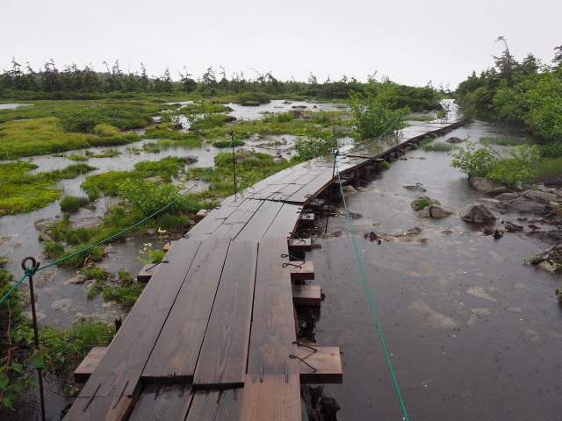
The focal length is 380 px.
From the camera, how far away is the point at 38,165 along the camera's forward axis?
16.0 metres

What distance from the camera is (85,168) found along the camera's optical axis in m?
15.0

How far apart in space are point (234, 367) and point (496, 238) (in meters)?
7.10

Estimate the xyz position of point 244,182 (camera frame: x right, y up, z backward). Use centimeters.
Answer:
(-104, 79, -1091)

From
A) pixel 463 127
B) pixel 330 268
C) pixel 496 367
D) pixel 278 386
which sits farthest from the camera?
pixel 463 127

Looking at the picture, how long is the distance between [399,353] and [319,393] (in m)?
1.28

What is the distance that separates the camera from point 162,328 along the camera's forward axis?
3693mm

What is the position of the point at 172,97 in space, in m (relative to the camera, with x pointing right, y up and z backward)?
(-14.09, 14.66, -49.91)

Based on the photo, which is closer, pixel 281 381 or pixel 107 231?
pixel 281 381

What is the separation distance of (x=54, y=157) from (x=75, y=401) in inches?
700

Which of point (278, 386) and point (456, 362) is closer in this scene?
point (278, 386)

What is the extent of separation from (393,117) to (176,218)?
14205 millimetres

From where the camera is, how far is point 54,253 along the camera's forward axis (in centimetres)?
761

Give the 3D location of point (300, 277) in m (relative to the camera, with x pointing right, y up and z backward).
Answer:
(0.25, -0.84, -4.80)

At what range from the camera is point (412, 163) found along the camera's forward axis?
1560 cm

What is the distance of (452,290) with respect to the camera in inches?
248

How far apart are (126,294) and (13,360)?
180cm

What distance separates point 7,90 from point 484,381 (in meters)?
60.4

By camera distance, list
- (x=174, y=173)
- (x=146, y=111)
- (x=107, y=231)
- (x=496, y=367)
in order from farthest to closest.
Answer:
(x=146, y=111) → (x=174, y=173) → (x=107, y=231) → (x=496, y=367)

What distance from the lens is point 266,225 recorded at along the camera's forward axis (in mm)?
6660

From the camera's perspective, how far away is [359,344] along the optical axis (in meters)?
5.12

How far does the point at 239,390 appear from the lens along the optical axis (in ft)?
9.59

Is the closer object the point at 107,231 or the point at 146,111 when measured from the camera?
the point at 107,231
